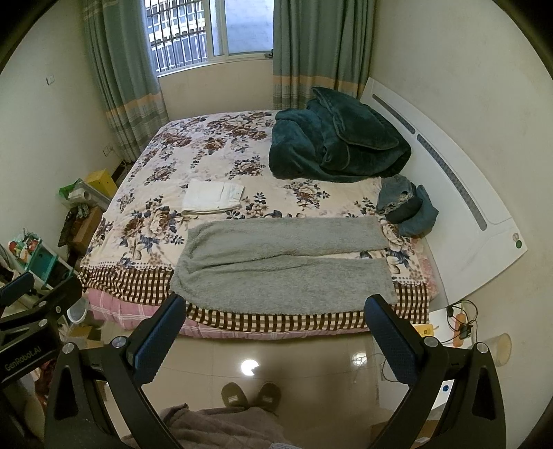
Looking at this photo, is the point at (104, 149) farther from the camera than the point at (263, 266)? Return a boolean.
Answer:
true
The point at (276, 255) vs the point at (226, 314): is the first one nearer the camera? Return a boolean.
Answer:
false
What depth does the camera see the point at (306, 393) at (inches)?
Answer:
34.5
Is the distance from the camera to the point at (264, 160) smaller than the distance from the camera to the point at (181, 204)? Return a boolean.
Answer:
false
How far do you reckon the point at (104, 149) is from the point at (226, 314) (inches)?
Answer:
95.6
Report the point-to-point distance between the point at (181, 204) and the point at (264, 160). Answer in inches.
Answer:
21.4
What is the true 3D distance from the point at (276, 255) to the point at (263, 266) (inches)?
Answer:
2.8
